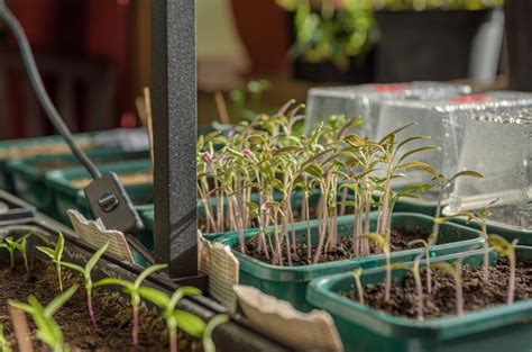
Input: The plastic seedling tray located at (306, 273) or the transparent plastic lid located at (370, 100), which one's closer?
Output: The plastic seedling tray
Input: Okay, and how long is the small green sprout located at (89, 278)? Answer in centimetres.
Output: 4.6 cm
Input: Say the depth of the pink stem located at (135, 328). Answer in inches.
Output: 30.3 in
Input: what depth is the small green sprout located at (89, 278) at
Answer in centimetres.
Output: 78.5 cm
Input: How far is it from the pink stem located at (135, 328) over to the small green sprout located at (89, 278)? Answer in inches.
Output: 1.7 in
